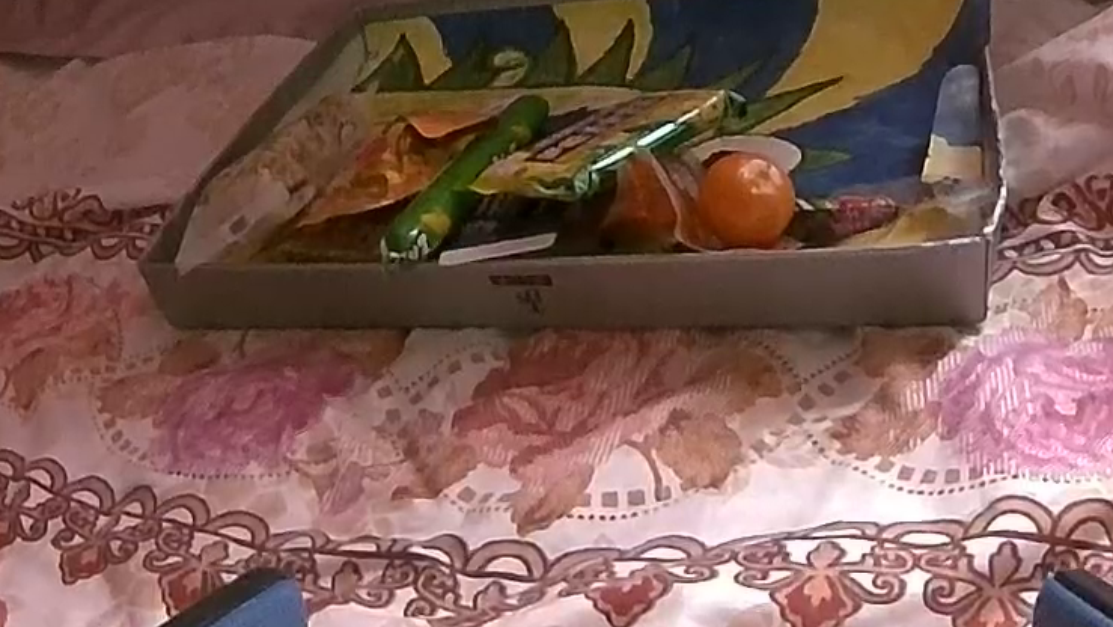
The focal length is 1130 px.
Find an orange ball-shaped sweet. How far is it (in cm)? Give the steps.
Pixel: (749, 201)
Endpoints: (693, 199), (796, 203)
Apparent span = √((796 - 693)² + (203 - 199)²) = 103 px
True span ≈ 3.6 cm
Distance = focal length · true span / apparent span = 1130 · 3.6 / 103 = 39.5 cm
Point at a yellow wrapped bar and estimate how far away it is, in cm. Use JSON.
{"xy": [613, 145], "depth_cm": 41.8}
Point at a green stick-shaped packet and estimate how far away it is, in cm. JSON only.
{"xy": [466, 178], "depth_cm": 43.3}
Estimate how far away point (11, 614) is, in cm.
31.9
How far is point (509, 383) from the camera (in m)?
0.406
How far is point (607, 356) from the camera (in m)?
0.409
